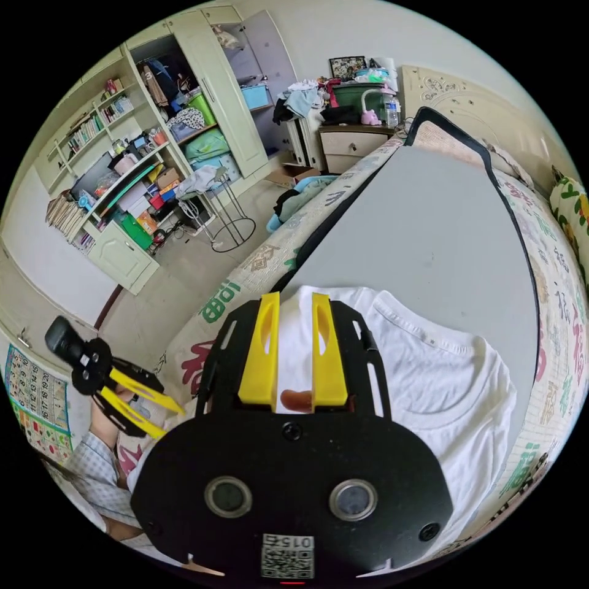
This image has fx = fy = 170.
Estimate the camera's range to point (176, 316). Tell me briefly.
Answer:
41.1 inches or so.
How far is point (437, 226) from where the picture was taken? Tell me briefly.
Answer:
Approximately 10.3 inches.
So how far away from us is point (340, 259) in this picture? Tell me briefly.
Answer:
It's roughly 10.9 inches from the lens.
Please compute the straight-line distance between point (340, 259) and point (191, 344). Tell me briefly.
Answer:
It's about 12.0 inches.
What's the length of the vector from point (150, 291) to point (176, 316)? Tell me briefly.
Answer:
It comes to 25.7 inches.
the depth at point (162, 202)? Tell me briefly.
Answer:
The depth is 55.0 inches.
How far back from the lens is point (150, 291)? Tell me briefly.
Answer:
The camera is 52.0 inches from point (150, 291).
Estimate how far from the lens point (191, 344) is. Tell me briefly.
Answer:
The camera is 11.0 inches from point (191, 344).
